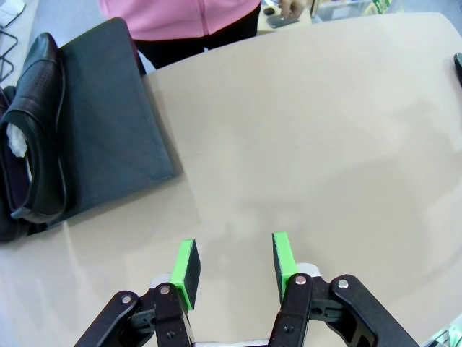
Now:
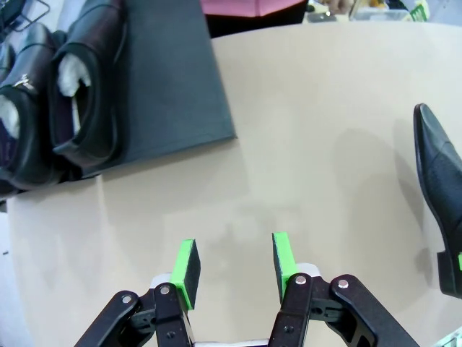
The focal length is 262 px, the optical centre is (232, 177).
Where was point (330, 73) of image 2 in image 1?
[274, 90]
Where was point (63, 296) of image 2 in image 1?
[52, 333]
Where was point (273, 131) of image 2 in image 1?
[218, 160]
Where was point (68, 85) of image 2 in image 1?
[18, 148]
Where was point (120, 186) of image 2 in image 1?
[84, 230]
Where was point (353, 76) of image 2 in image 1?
[299, 89]
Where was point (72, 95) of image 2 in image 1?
[23, 155]
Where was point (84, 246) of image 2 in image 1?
[61, 288]
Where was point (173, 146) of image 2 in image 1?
[119, 192]
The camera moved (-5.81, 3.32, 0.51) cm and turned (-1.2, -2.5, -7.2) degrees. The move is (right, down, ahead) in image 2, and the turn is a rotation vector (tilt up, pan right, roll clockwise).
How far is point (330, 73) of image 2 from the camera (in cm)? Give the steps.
Match in image 1: (274, 90)
Lens distortion: too large to triangulate
Depth ~ 38.1 cm
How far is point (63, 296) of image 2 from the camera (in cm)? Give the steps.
Match in image 1: (52, 333)
Lens distortion: too large to triangulate
Depth ~ 34.6 cm
